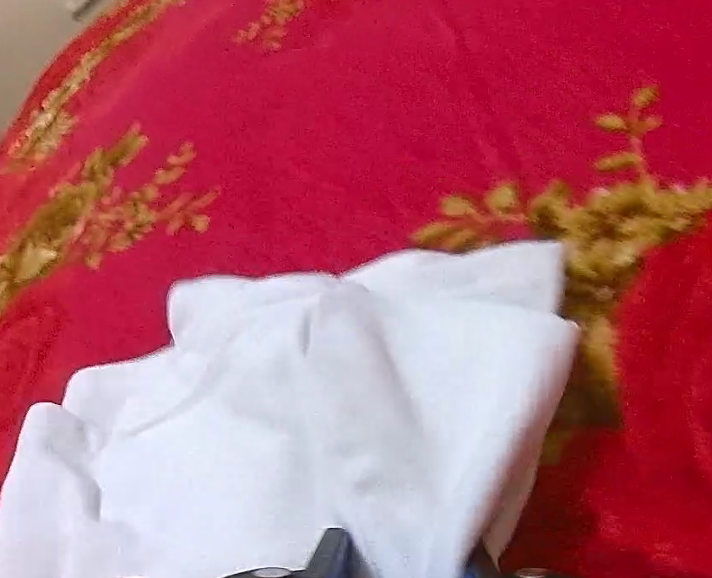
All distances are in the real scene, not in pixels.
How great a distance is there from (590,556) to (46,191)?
2.478 ft

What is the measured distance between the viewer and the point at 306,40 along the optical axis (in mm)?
495

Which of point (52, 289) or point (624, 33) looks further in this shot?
point (52, 289)

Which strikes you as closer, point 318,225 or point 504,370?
point 504,370

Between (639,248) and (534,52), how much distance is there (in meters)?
0.156

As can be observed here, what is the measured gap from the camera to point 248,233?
14.25 inches

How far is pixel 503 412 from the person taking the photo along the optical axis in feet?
0.487

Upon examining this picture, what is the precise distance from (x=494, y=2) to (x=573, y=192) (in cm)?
20.0

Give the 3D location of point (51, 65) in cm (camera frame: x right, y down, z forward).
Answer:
(-78.7, -60.7, 144.1)

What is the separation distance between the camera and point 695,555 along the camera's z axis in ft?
0.472

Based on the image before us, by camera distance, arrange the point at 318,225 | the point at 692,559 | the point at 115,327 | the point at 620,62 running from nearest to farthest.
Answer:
the point at 692,559 → the point at 620,62 → the point at 318,225 → the point at 115,327

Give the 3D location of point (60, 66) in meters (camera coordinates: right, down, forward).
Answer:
(-0.688, -0.544, 1.308)

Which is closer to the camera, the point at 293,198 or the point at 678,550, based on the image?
the point at 678,550

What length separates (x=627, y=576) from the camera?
5.96 inches

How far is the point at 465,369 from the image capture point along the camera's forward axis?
0.540 feet

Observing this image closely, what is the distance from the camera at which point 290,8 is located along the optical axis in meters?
0.574

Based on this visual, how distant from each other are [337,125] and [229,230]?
0.090 meters

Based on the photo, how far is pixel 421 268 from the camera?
8.59 inches

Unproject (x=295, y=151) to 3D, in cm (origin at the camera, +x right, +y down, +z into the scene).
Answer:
(-3.8, -8.6, 38.7)

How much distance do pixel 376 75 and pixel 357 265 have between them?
16.2 cm

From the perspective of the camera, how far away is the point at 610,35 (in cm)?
29.4

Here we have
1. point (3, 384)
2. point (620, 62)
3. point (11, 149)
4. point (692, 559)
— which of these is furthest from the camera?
point (11, 149)

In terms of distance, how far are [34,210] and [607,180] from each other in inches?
27.27
